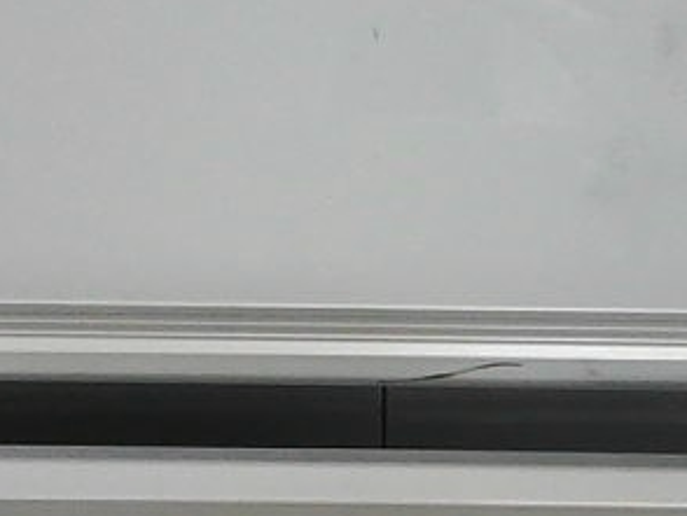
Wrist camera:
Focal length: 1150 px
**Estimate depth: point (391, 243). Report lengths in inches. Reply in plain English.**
Along the camera's viewing axis, point (391, 243) is 9.8 inches out.

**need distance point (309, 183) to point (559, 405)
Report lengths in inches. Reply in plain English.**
The 3D distance between point (309, 183) and point (559, 405) comes to 3.2 inches.

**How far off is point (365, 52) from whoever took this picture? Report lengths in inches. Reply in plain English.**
Point (365, 52) lies at roughly 8.9 inches from the camera.

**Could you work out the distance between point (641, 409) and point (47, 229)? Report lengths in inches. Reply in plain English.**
The actual distance between point (641, 409) and point (47, 229) is close to 5.6 inches.

